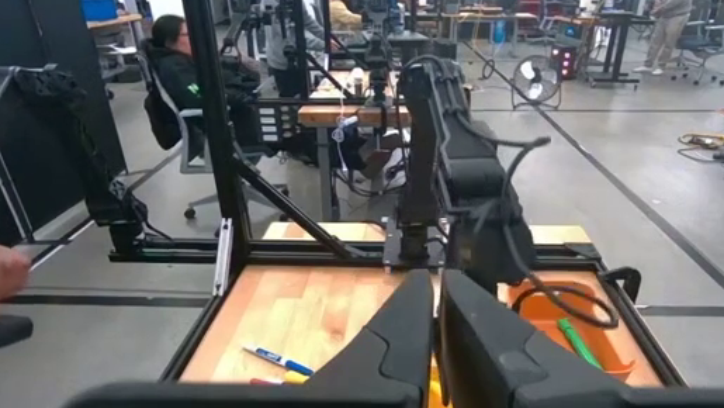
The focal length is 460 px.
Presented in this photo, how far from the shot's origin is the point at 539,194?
291.0 cm

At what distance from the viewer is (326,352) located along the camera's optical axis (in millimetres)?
705

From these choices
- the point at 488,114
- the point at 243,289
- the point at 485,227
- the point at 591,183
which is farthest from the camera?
the point at 488,114

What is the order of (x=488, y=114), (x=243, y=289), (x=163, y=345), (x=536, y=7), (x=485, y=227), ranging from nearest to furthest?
(x=485, y=227)
(x=243, y=289)
(x=163, y=345)
(x=488, y=114)
(x=536, y=7)

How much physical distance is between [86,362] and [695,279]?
2687 mm

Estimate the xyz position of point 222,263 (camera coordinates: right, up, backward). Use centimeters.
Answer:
(-25.4, -11.1, -85.5)

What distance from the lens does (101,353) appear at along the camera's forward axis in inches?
73.71

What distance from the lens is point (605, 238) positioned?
7.914 ft

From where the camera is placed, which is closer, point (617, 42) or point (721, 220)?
point (721, 220)

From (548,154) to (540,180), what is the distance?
0.575 meters

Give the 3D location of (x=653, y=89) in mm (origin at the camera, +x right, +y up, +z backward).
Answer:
(3373, 1330, -5109)

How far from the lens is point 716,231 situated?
244.2 centimetres

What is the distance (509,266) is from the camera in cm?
46.5

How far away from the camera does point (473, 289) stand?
0.299ft

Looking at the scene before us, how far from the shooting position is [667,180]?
3075 mm

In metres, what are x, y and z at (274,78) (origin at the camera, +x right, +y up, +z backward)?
(-0.398, 0.580, -2.173)

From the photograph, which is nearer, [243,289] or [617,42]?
[243,289]

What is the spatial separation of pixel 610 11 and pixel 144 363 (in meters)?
5.294

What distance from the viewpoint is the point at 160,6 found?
5.131 metres

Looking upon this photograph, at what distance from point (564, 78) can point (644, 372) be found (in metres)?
5.367

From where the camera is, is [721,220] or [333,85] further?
[721,220]

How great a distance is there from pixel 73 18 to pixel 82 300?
1791 millimetres

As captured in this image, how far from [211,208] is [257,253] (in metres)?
2.158
